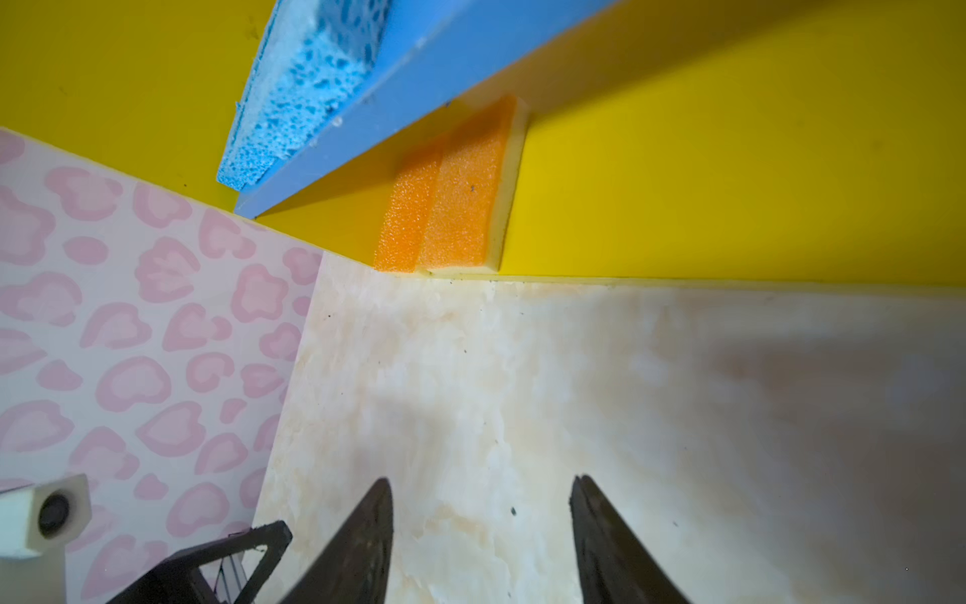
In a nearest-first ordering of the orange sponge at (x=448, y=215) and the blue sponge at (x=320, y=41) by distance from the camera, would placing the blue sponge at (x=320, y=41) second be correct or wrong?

wrong

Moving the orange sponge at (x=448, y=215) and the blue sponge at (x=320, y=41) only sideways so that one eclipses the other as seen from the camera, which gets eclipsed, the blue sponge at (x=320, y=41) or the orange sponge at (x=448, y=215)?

the orange sponge

